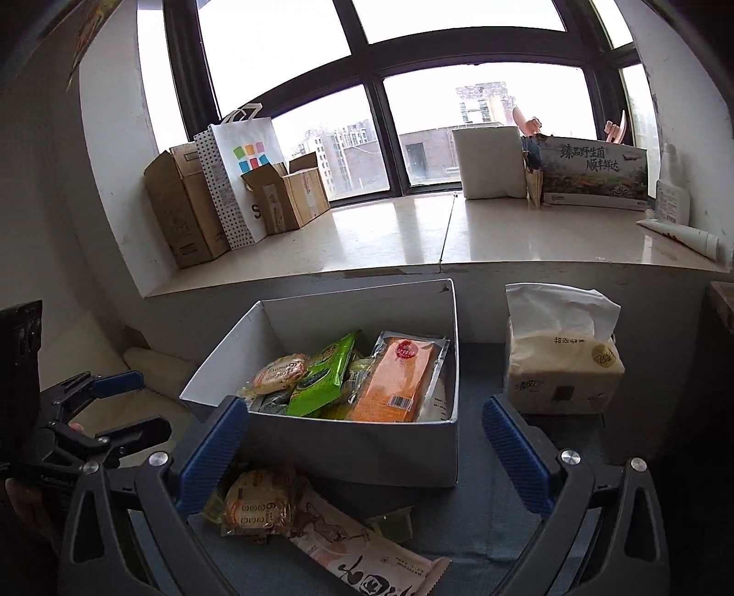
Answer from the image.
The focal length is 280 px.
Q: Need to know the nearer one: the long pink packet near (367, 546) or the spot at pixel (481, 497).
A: The long pink packet near (367, 546)
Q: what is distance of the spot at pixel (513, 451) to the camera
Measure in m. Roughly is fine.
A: 0.08 metres
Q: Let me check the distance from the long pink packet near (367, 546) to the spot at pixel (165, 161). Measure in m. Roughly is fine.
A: 0.98 metres
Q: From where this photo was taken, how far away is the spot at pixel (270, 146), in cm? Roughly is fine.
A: 81 centimetres
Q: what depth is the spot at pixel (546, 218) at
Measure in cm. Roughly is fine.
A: 41 centimetres
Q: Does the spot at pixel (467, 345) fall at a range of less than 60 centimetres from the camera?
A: Yes
